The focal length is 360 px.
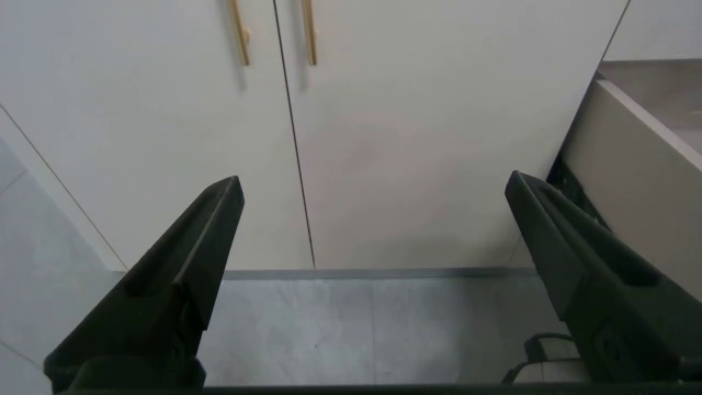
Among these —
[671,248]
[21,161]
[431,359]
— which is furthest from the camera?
[431,359]

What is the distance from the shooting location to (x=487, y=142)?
50.8 cm

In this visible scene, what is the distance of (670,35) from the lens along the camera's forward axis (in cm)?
40.9

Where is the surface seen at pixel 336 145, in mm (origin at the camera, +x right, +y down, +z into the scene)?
(-17, -79, 509)

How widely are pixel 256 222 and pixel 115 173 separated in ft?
0.733

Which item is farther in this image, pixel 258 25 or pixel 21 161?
pixel 21 161

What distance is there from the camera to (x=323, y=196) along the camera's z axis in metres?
0.578

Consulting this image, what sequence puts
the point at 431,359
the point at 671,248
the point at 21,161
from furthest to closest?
1. the point at 431,359
2. the point at 21,161
3. the point at 671,248

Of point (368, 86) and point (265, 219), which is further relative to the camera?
point (265, 219)

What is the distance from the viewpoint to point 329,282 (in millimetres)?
790

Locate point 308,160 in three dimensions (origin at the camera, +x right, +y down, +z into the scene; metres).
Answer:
(-0.058, -0.060, 0.529)

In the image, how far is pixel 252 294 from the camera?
765 millimetres

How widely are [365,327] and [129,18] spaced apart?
629 mm

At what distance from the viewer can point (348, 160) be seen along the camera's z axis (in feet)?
1.738

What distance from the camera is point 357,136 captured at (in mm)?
499

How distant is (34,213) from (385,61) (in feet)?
1.872

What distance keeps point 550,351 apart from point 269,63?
550 millimetres

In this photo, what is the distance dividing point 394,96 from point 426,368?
502 millimetres

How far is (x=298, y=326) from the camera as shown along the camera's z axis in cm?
72.2

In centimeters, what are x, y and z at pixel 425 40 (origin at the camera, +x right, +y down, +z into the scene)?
(8.9, -18.5, 40.8)

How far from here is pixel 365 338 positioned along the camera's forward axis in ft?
2.315

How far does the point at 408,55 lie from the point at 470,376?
0.576 meters

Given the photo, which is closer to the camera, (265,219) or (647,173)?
(647,173)
